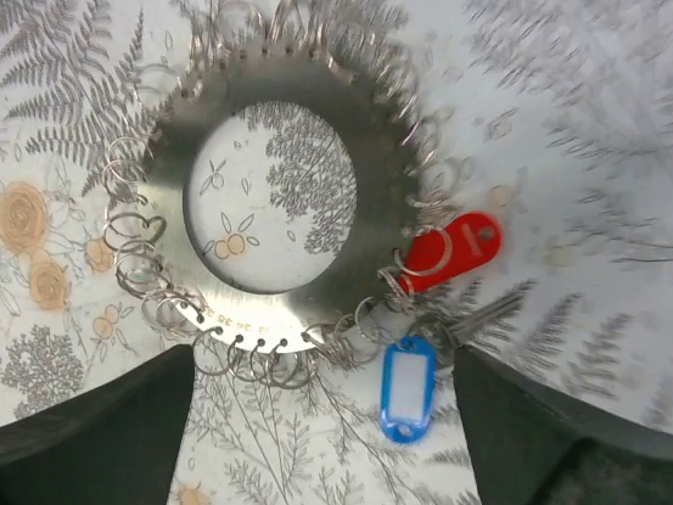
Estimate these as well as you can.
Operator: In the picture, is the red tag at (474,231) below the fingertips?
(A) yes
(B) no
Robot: B
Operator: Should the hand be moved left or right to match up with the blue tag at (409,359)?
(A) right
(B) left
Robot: A
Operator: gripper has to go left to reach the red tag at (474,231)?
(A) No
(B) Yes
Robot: A
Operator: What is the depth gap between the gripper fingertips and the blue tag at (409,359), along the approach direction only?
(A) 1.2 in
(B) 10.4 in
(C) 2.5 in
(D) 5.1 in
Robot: A
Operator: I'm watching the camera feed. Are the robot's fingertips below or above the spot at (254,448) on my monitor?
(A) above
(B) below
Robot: A
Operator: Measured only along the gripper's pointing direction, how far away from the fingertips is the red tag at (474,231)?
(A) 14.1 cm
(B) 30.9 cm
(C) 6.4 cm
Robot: C
